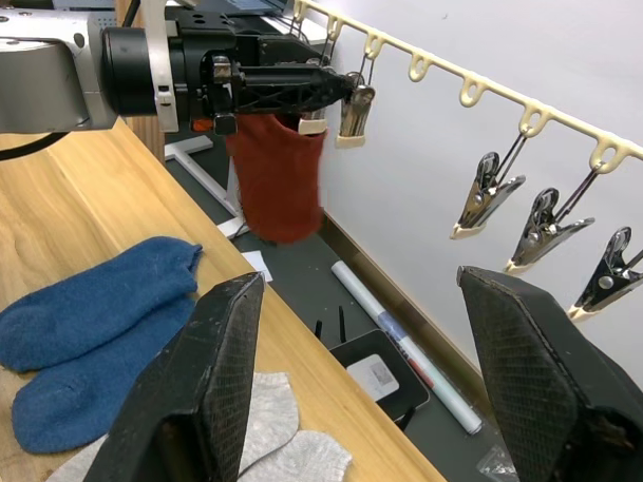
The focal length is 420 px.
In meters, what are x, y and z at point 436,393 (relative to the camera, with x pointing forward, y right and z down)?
(1.120, 0.314, 0.417)

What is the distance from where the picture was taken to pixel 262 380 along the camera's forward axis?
1.201ft

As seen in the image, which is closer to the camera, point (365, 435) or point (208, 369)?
point (208, 369)

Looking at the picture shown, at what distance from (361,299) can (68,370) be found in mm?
960

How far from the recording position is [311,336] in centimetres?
42.1

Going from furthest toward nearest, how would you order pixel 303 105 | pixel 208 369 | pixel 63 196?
pixel 63 196 → pixel 303 105 → pixel 208 369

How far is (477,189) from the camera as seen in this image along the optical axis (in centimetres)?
27.1

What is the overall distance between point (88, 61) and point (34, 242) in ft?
0.929

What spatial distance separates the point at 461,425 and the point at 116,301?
0.991 meters

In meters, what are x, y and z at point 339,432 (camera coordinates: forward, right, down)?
(0.357, 0.016, 0.166)

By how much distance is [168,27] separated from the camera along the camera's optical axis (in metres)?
0.231

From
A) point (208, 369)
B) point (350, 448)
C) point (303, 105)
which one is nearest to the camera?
point (208, 369)

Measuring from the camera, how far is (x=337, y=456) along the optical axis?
0.338 m

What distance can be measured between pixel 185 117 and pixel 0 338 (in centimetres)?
24.2

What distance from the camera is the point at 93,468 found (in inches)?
2.26

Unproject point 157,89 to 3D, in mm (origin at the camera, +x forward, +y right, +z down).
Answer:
(239, -95, -88)

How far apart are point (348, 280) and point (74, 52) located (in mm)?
1097

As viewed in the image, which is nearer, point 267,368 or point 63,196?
point 267,368

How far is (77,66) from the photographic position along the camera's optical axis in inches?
8.84

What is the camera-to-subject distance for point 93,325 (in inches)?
14.27

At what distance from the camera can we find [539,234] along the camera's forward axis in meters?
0.258

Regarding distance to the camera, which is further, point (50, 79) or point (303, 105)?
point (303, 105)

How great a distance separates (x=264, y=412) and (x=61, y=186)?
0.365m
